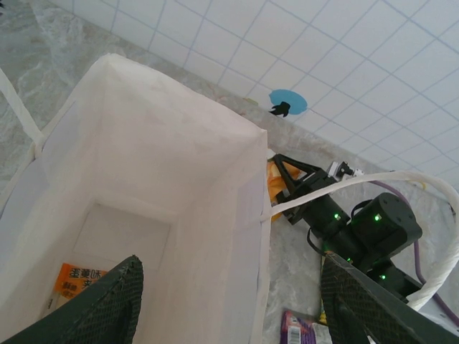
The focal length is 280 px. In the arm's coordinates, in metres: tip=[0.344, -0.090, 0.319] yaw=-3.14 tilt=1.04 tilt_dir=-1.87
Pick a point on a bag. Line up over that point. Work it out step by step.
Bag: at (144, 168)
Going straight down, the gripper lands at: (117, 307)
Offset right in the image ~ -0.010 m (measured parallel to the ground, though from here the point appears right of the landing spot)
Offset up in the image ~ 0.128 m
Image right, in the arm's axes = (cos(yaw), sin(yaw)) = (cos(-3.14), sin(-3.14)) = (-1.000, -0.002)
Image up, in the arm's axes = (-sin(yaw), cos(yaw)) = (0.002, -1.000)
Move = offset right * image right + offset up * image up = -0.010 * (-1.000, -0.002) + 0.128 * (0.002, -1.000) = (0.010, -0.128) m
Target = tip + move = (0.344, -0.090) + (0.010, -0.128) = (0.354, -0.218) m
Distance to move = sqrt(0.010**2 + (-0.128)**2) = 0.128 m
Lined up to begin with (within 0.02 m)? 0.128 >= 0.02, so no
